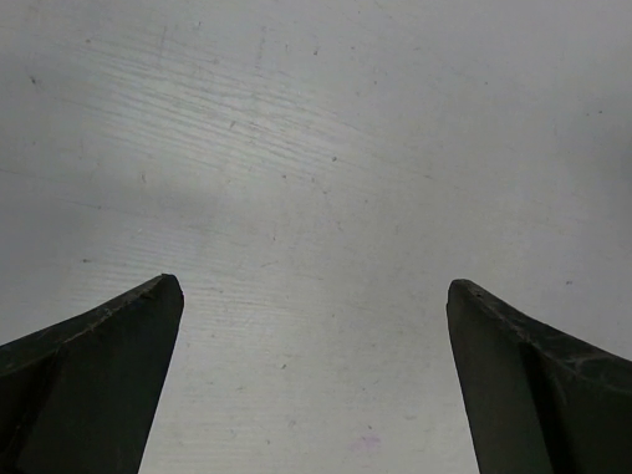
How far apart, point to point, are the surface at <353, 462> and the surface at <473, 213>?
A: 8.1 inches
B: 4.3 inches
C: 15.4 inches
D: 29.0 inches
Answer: A
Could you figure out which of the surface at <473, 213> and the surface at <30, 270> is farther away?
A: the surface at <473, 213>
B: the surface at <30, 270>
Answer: A
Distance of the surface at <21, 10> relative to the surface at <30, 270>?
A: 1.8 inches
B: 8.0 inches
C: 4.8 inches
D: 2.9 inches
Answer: C
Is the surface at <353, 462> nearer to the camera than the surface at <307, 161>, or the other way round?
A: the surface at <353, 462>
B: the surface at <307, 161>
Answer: B
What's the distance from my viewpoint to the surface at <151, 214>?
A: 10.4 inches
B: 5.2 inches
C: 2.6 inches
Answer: A
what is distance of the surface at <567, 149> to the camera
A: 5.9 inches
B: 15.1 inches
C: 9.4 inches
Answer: B
